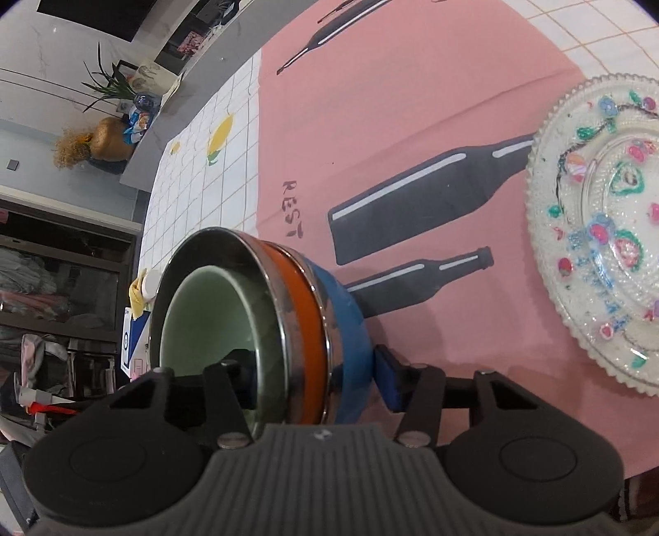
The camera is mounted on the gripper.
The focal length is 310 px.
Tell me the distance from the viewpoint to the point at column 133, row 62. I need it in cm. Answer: About 119.9 cm.
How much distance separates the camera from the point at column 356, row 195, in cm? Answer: Looks like 20.9 cm.
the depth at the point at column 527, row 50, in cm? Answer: The depth is 13.2 cm.
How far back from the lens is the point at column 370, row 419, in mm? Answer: Around 170 mm.
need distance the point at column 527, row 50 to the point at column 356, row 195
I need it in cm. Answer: 17.1 cm
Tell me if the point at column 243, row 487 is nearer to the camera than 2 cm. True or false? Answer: false
